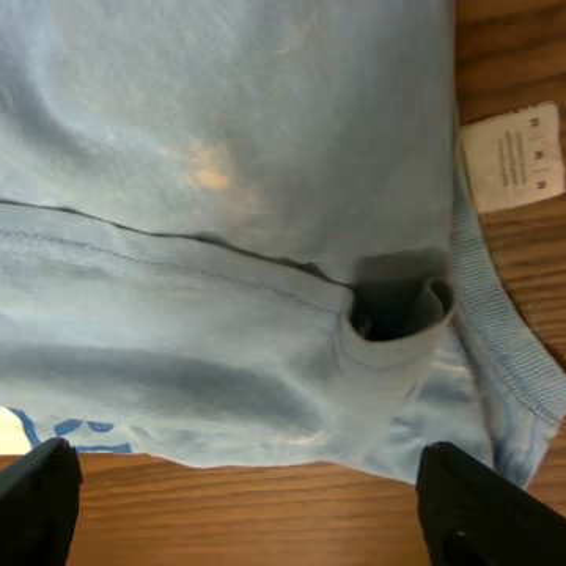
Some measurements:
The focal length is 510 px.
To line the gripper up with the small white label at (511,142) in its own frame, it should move 6.9 centimetres right and 4.9 centimetres up.
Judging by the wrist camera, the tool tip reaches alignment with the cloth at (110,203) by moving up.
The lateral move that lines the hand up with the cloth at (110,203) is 4.0 centimetres left.
